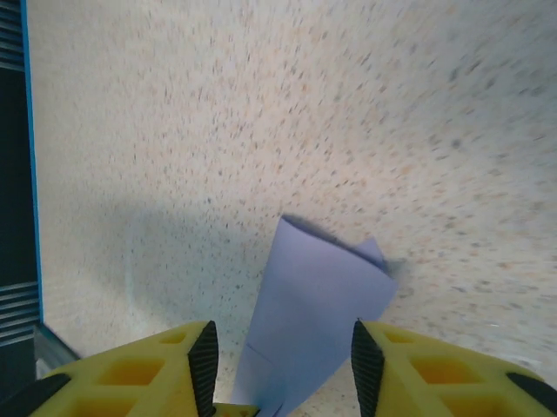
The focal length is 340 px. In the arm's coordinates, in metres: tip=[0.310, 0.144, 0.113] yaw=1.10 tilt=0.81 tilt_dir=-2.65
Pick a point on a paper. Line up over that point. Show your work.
Paper: at (322, 284)
Going straight down, the gripper lands at: (419, 273)
Gap right in the picture ≈ -0.059 m
Gap up in the picture ≈ -0.016 m
Picture right, in the arm's axes = (cos(yaw), sin(yaw)) = (cos(1.10), sin(1.10)) = (0.454, 0.891)
Picture up, in the arm's axes = (-sin(yaw), cos(yaw)) = (-0.891, 0.454)
Move = gap right × picture right + gap up × picture up = -0.059 × (0.454, 0.891) + (-0.016) × (-0.891, 0.454) = (-0.013, -0.060) m
Goal = tip + move = (0.310, 0.144) + (-0.013, -0.060) = (0.297, 0.084) m
Distance to move = √((-0.013)² + (-0.060)²) = 0.061 m
Lined up before the move (within 0.02 m)? 0.061 ≥ 0.02, so no
